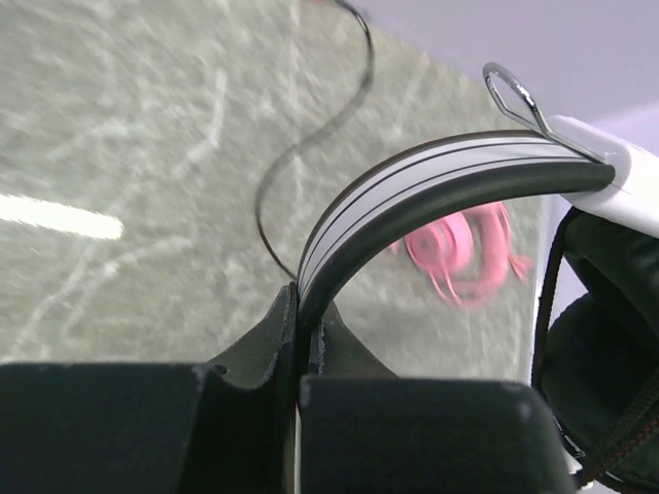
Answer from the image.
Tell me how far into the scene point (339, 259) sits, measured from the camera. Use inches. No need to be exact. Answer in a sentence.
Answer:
The depth of point (339, 259) is 4 in.
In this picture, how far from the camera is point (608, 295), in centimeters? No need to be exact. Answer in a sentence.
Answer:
Seen from the camera, point (608, 295) lies at a depth of 14 cm.
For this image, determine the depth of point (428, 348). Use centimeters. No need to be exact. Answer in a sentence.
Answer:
The range from the camera to point (428, 348) is 65 cm.
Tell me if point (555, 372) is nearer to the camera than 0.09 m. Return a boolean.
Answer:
false
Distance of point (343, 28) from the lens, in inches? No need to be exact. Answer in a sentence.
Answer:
Looking through the camera, point (343, 28) is about 24 in away.
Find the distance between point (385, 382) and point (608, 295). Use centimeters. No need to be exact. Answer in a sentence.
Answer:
As the crow flies, point (385, 382) to point (608, 295) is 14 cm.
